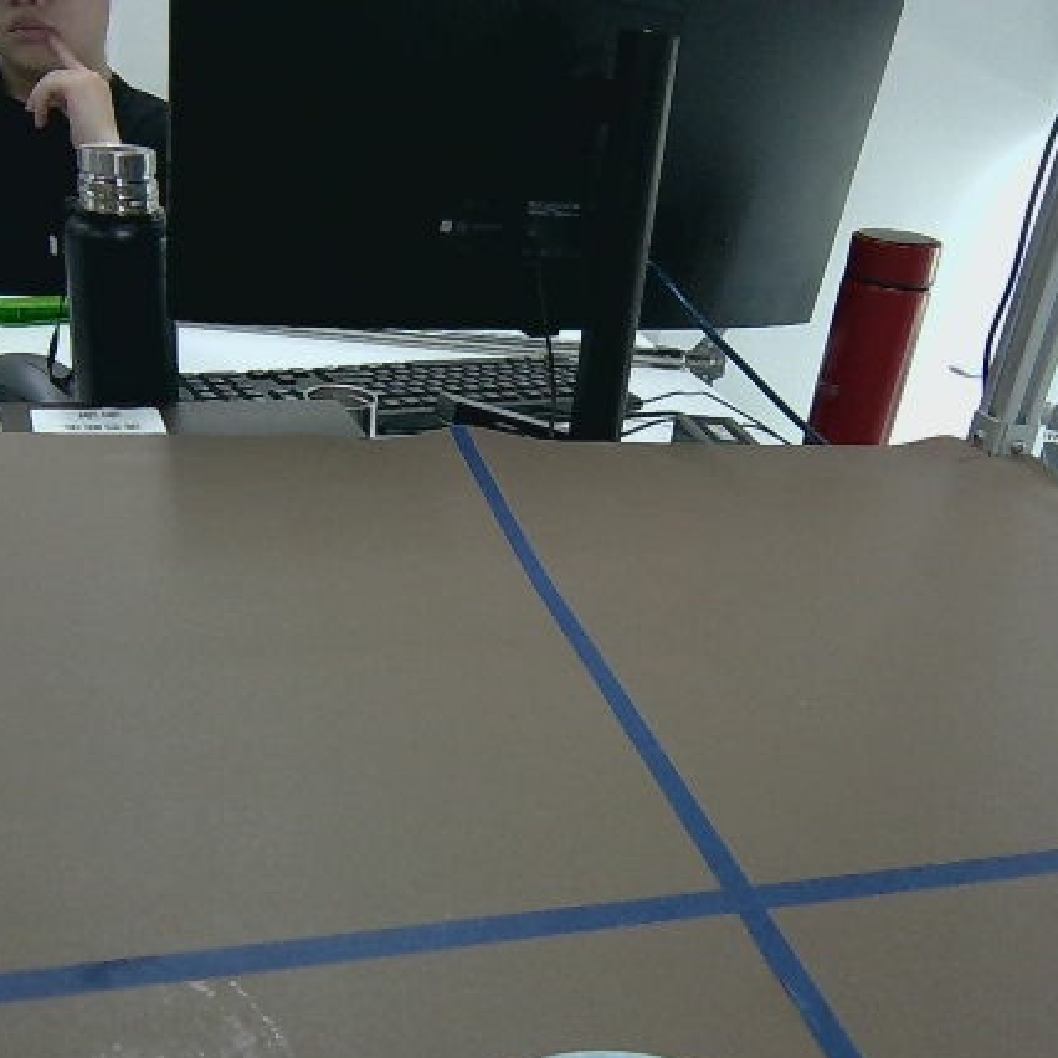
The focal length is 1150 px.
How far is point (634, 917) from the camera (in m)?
0.36
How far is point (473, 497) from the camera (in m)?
0.64
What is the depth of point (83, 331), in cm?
74.4
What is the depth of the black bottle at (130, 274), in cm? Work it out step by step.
Physical span ≈ 6.0 cm
Opposite edges: (68, 278), (165, 272)
Span in pixels = √((165 − 68)² + (278 − 272)²) = 97 px
Depth = focal length × physical span / span in pixels = 1150 × 6.0 / 97 = 71.1 cm
